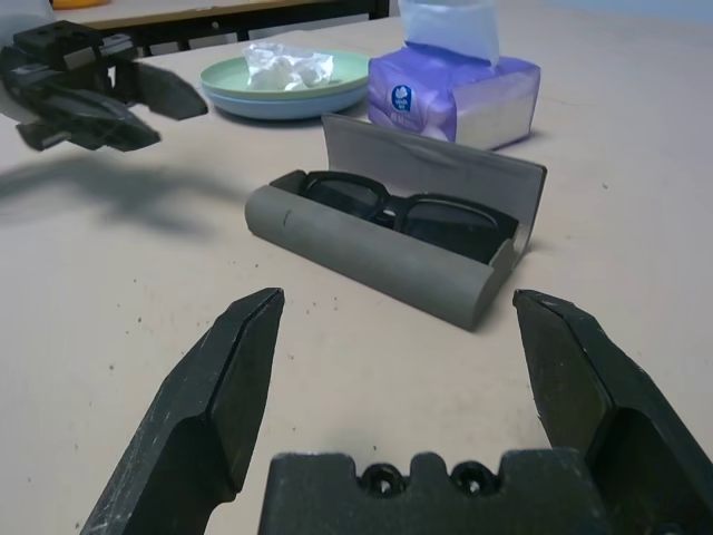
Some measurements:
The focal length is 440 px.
**Question:** Camera distance of the spot at pixel 422,169 in cm? Digits only.
**Answer:** 27.6

**Question:** Seen from the camera, which is farther off, the spot at pixel 359,125 or the spot at pixel 176,30?
**Answer:** spot at pixel 176,30

**Question:** How much greater is the camera distance to the spot at pixel 420,73 than to the spot at pixel 235,217 in cm? Digits only.
**Answer:** 7.6

**Question:** distance from camera to the spot at pixel 347,191 in cm? Digits only.
**Answer:** 27.6

**Question:** Give me the depth of the spot at pixel 668,437. [cm] Digits only.
**Answer:** 6.9

**Question:** I want to know how far the spot at pixel 235,217 is from the spot at pixel 347,191. [cm] Digits only.
**Answer:** 7.6

**Question:** If I drew a straight line from the spot at pixel 420,73 to the spot at pixel 422,169, how long would it be in cm? Digits only.
**Answer:** 13.5

